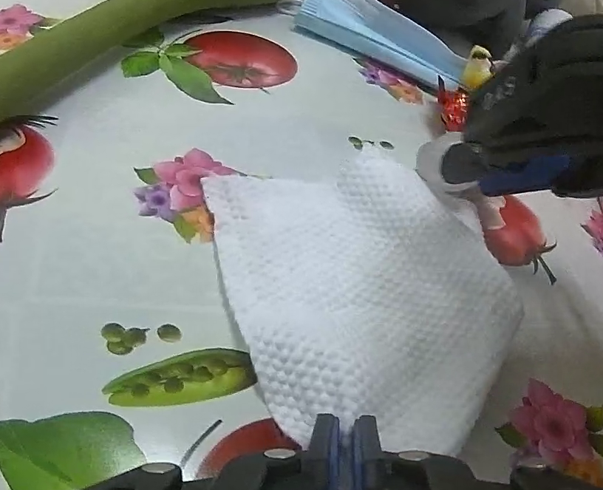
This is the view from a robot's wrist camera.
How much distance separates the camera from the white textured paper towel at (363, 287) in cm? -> 19.9 cm
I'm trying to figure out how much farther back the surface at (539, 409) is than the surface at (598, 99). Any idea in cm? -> 7.0 cm
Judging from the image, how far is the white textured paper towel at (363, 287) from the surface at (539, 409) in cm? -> 8.9 cm
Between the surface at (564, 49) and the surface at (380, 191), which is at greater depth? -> the surface at (380, 191)
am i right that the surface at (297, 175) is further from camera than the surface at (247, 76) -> no
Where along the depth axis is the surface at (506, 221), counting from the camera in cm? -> 28.8 cm
